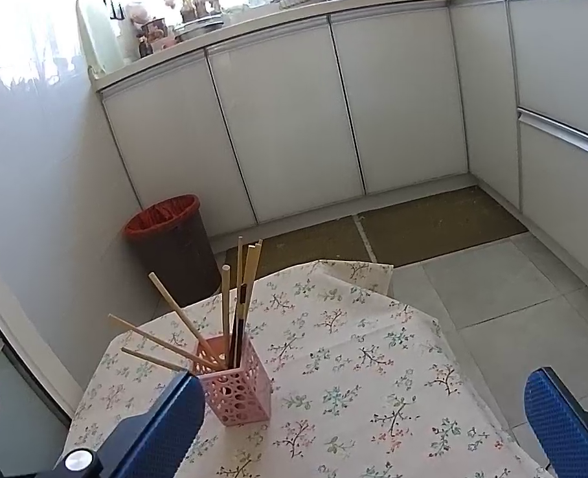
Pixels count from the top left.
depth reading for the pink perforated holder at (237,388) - 46 cm
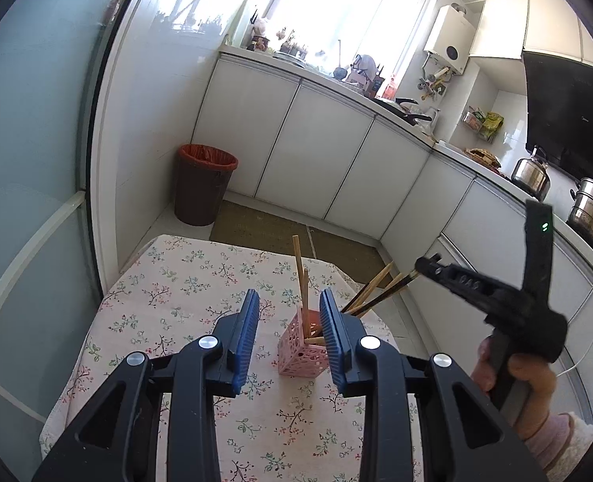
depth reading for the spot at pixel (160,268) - 43 cm
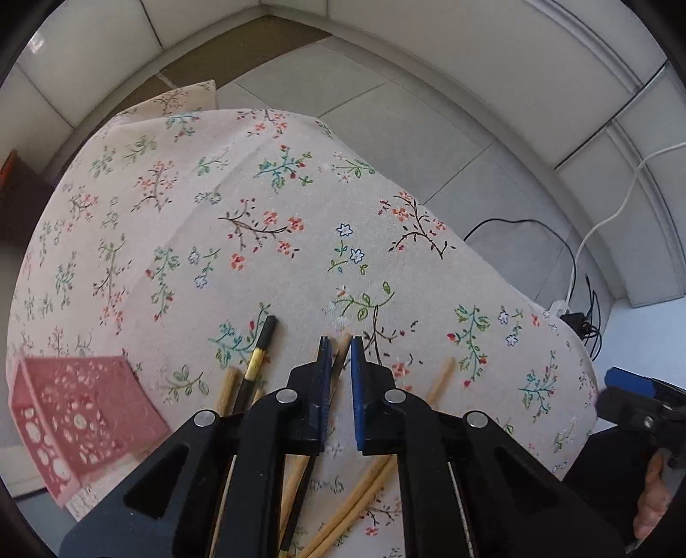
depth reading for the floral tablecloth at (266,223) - 17 cm
